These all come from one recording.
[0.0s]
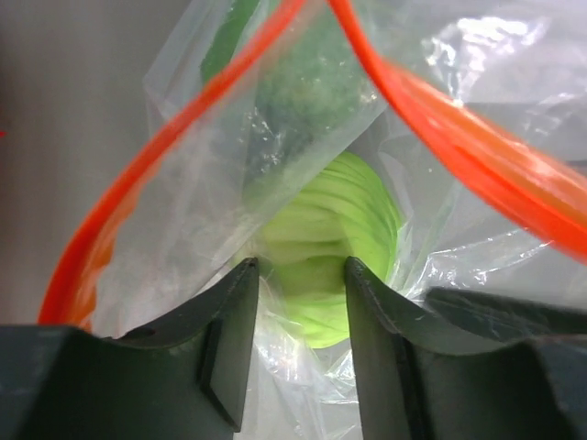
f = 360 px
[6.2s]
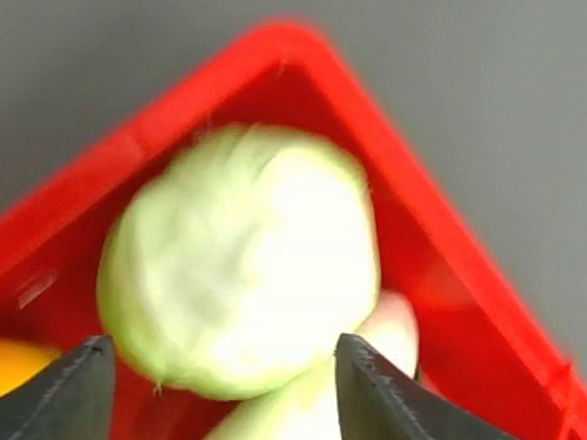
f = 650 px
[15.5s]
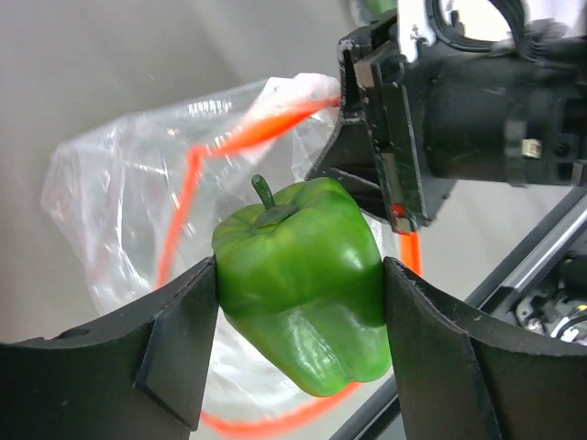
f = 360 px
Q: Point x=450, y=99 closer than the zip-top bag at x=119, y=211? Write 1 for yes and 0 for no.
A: 1
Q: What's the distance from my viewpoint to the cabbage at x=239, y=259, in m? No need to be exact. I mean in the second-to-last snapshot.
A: 0.18
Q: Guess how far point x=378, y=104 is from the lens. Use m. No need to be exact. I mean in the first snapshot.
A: 0.17
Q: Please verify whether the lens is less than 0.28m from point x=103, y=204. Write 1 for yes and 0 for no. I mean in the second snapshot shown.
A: 1
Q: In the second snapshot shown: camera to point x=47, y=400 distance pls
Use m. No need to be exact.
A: 0.10
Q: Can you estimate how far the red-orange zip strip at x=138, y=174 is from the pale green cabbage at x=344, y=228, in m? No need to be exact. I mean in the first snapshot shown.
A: 0.12
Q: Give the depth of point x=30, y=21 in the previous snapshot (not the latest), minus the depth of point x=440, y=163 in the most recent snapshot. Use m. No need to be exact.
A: 0.12
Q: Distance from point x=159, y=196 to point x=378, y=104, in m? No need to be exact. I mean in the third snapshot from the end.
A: 0.13
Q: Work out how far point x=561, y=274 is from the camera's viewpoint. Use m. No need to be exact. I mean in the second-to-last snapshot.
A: 0.34
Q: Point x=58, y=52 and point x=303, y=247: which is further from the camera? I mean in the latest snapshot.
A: point x=58, y=52
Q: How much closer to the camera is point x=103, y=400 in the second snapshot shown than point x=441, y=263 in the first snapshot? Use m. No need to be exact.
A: 0.07
